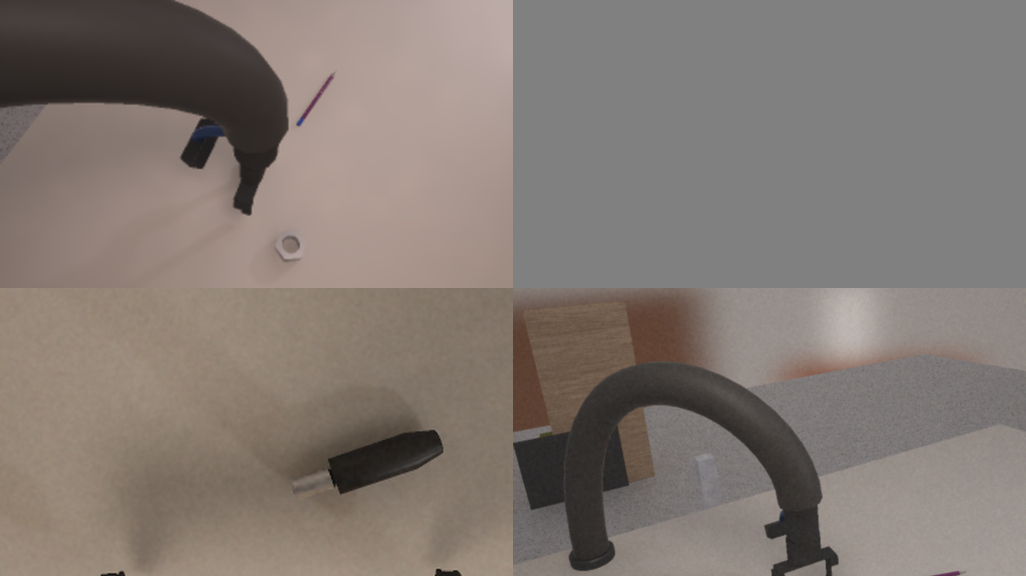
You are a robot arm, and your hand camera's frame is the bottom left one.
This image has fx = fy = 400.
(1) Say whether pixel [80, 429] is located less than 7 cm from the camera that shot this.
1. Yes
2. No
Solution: 2
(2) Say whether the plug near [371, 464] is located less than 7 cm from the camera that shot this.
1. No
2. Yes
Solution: 1
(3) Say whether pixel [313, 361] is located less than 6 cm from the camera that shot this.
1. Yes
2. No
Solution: 2
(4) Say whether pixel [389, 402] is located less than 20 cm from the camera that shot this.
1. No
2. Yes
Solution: 2
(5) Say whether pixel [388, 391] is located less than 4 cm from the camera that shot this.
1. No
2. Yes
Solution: 1
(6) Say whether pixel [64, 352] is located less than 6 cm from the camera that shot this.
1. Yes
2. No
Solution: 2
